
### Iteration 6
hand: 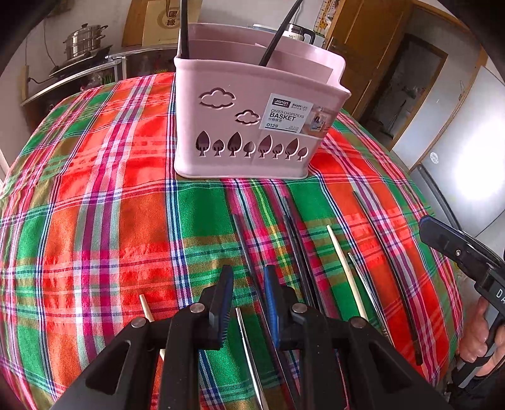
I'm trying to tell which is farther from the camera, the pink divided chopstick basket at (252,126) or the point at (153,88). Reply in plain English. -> That's the point at (153,88).
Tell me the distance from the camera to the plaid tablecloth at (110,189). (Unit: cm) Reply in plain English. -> Its depth is about 14 cm.
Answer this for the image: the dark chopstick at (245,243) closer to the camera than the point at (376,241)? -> Yes.

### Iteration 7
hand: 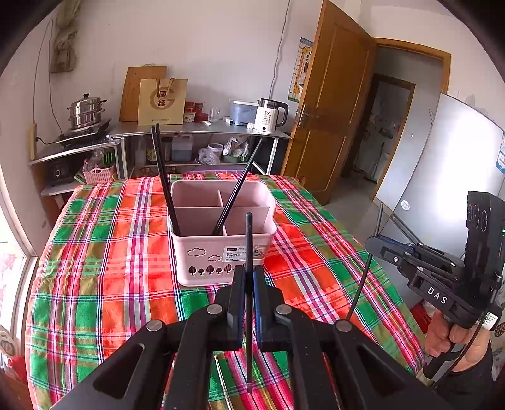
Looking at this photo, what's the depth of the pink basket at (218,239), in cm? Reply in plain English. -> 25 cm.
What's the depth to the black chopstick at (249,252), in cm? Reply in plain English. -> About 13 cm from the camera.

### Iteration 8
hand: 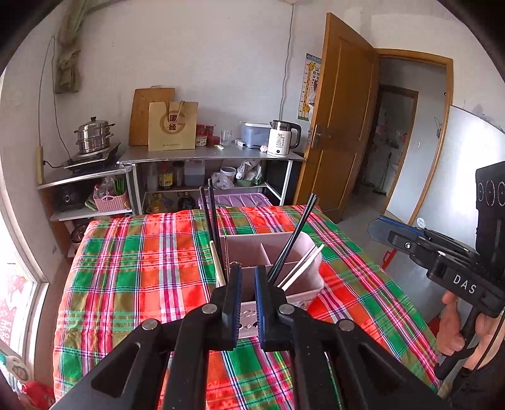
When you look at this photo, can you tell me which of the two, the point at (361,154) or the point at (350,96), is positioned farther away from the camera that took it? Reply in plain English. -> The point at (361,154) is further.
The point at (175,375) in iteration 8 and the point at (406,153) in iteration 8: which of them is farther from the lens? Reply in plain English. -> The point at (406,153) in iteration 8 is the farther one.
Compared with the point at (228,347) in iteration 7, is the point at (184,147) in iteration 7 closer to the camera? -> No.
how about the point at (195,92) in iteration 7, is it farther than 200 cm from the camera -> No.
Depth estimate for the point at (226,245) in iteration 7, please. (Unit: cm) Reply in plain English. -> Around 26 cm.
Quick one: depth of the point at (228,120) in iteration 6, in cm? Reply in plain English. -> Looks like 14 cm.
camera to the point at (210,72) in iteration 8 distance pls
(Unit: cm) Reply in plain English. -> 111 cm from the camera.
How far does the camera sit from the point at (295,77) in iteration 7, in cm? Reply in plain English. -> Looks like 137 cm.
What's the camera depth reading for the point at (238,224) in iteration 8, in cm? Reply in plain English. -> Somewhere near 54 cm.
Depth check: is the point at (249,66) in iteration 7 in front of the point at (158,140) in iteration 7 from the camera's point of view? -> No.
